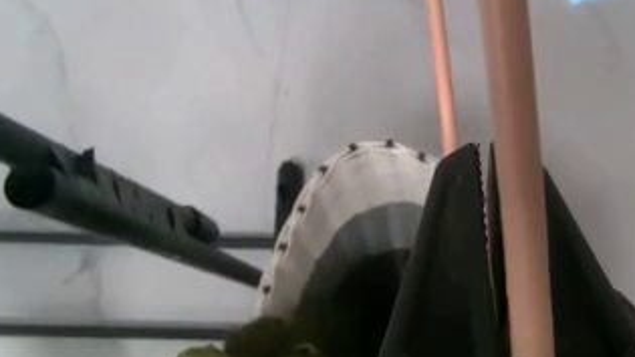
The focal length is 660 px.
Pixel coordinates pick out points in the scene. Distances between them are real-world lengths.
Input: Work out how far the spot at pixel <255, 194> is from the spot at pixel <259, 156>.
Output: 64 mm
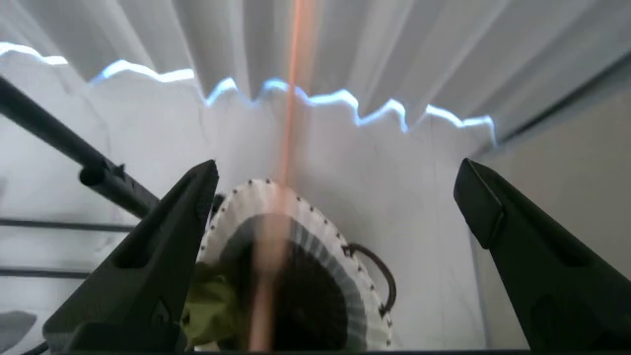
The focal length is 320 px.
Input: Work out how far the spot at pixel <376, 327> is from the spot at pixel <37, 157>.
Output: 1171 mm
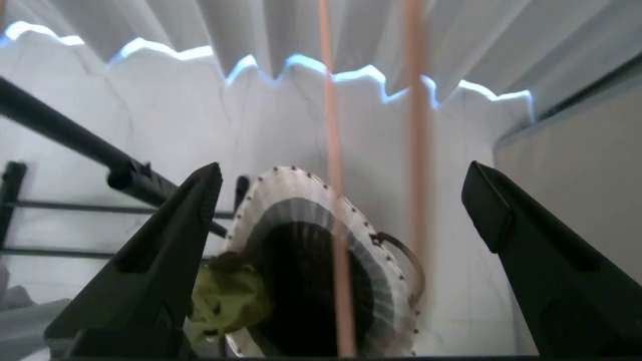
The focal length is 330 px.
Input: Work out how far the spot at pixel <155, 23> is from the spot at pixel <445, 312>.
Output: 1305 mm
